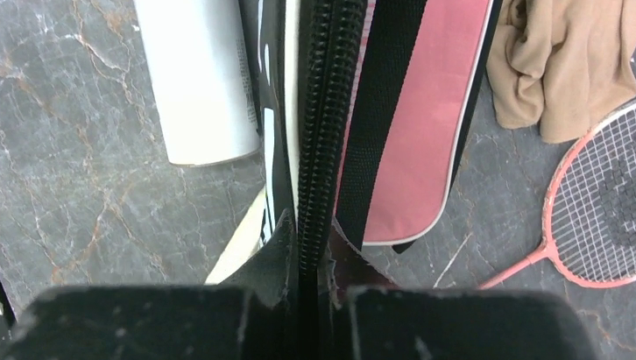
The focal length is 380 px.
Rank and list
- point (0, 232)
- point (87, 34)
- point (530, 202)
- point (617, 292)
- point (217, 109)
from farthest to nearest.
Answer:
point (617, 292) > point (530, 202) > point (0, 232) > point (87, 34) > point (217, 109)

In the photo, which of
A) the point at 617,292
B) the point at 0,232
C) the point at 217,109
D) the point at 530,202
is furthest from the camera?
the point at 617,292

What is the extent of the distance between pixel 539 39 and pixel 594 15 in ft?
0.156

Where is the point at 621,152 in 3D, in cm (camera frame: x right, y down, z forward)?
(29.7, -2.7, 37.0)

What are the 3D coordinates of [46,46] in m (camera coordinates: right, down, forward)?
(-0.193, -0.095, 0.263)

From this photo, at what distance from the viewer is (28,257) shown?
30.1cm

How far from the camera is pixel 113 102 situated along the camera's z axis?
28.1cm

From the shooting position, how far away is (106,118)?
284 millimetres

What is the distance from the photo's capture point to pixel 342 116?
8.4 centimetres

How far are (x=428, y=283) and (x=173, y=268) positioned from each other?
0.242 meters

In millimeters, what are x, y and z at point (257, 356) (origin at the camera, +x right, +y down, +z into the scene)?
(-7, 19, 42)

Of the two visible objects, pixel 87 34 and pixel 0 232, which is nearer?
pixel 87 34

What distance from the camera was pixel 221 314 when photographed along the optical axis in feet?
0.107

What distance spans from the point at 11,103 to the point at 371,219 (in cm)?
28.3

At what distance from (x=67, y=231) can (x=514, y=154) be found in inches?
15.57

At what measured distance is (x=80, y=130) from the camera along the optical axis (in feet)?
0.927

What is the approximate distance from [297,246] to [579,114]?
12.68 inches

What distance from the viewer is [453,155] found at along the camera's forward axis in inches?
11.77

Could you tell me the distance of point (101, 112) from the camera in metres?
0.282

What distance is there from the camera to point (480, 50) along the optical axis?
0.915 feet

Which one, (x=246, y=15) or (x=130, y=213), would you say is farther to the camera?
(x=130, y=213)

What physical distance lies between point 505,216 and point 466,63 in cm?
17.1

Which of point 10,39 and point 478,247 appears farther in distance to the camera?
point 478,247
